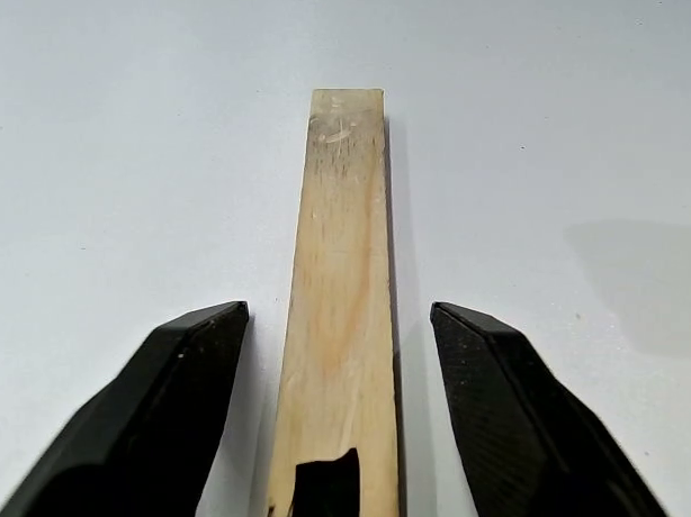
measured distance the spot at (437, 296) to the short crossbar at (338, 215) (cm) = 4
depth of the spot at (303, 310) (cm) = 9
lens-to-short crossbar at (338, 215) distance (cm) = 10
